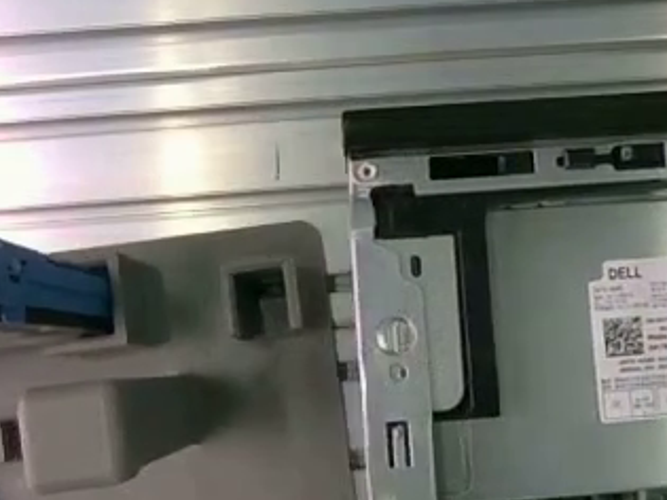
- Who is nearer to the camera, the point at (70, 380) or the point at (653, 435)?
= point at (653, 435)
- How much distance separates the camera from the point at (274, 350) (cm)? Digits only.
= 37.1
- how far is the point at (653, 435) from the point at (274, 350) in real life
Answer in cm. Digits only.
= 19.4
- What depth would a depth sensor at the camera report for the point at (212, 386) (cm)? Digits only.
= 37.0
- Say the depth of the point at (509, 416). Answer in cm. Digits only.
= 21.4
